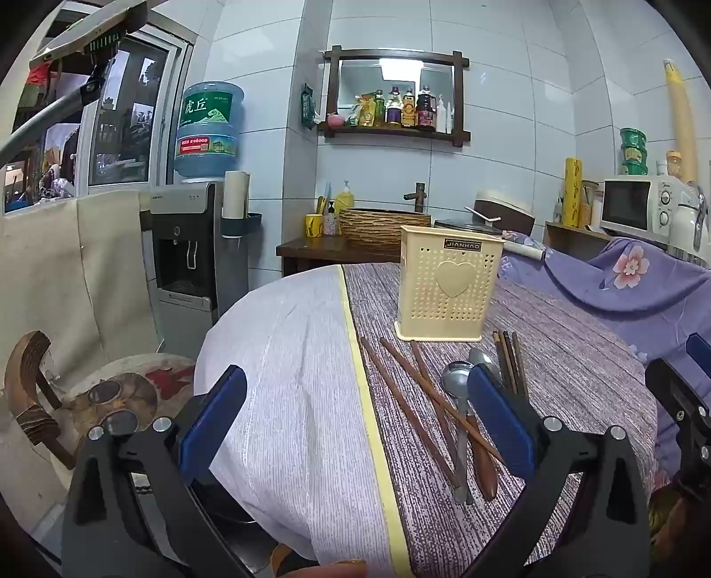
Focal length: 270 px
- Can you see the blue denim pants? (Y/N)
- N
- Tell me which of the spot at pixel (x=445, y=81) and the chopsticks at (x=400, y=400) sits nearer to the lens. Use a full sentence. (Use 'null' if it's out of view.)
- In this photo, of the spot at pixel (x=445, y=81) and the chopsticks at (x=400, y=400), the one closer to the camera is the chopsticks at (x=400, y=400).
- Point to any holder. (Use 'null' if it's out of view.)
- (x=447, y=289)
